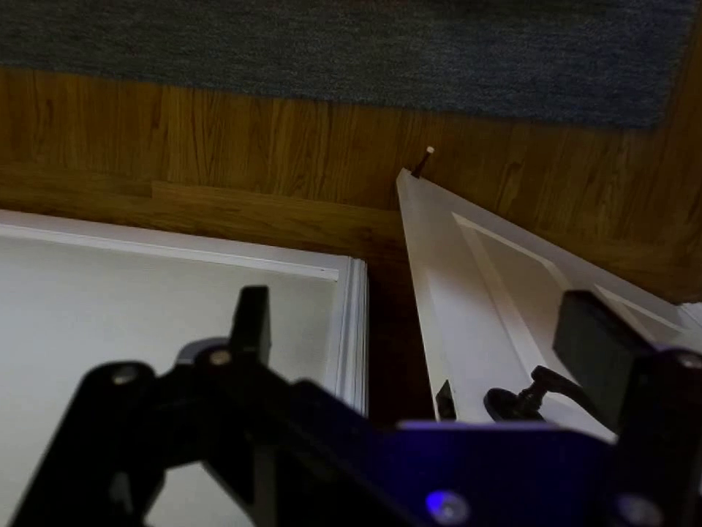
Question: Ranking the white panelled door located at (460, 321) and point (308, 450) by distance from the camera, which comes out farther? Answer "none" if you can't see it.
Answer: The white panelled door located at (460, 321).

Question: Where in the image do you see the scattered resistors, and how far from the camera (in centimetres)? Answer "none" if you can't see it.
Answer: none

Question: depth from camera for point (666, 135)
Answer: 144cm.

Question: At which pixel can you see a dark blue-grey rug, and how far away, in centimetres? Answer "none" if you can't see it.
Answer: (314, 51), 132cm

